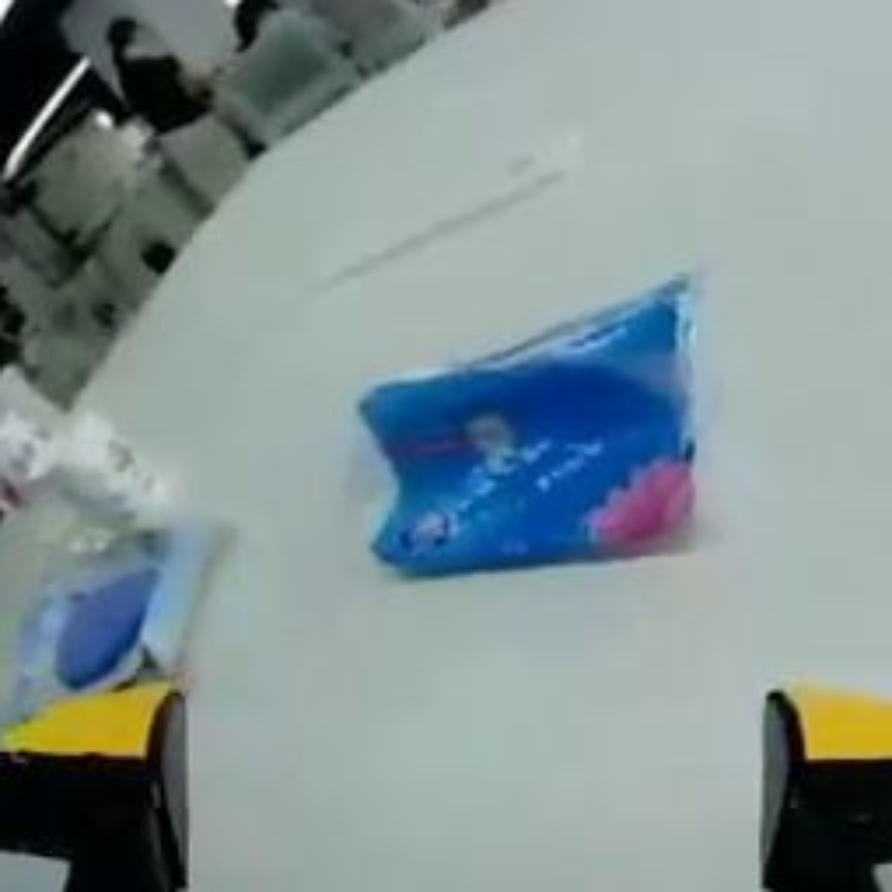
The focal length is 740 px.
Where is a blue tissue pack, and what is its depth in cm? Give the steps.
Pixel: (540, 466)
Edge pixels: (524, 347), (547, 566)
Apparent size = sqrt((547 - 524)^2 + (566 - 347)^2) = 220 px
True size ≈ 7.7 cm
Depth = focal length * true size / apparent size = 740 * 7.7 / 220 = 25.9 cm
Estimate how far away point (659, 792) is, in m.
0.155
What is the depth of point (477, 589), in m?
0.244
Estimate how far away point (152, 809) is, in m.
0.074
